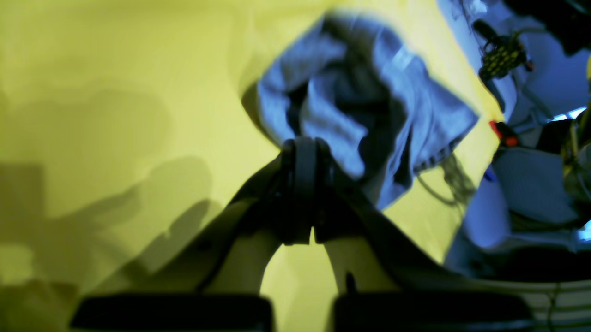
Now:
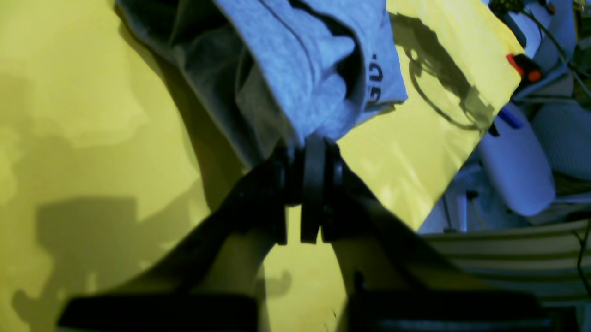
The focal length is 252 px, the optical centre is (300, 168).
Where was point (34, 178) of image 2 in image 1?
hidden
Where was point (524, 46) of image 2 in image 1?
[503, 111]
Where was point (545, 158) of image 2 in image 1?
[503, 197]
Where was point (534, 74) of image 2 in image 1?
[511, 140]
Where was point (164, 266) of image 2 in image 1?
on the gripper
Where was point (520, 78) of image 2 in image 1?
[499, 142]
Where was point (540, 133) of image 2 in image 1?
[500, 175]
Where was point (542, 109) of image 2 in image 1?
[504, 154]
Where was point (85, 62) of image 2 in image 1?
[229, 152]
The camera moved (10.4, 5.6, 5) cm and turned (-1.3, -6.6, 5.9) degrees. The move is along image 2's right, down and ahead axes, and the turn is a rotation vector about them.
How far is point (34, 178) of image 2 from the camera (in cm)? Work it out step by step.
Match in image 1: hidden, so can't triangulate
Depth by eye ≈ 13.5 cm
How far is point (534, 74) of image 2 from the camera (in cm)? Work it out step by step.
Match in image 1: (511, 140)
Lens distortion: small
Corrected for the turn = (511, 140) rotated by (1.3, 6.6, -5.9) degrees = (562, 105)
Shift in y = 105 - 74 = 31 px
Pixels from centre = 105 - 168 = -63 px
Depth = (focal length * move down - pixels from centre * move ahead) / shift = (252 * 5.6 - (-63) * 5) / 31 = (1411.2 - (-315)) / 31 = 1726.2 / 31 = 55.7 cm
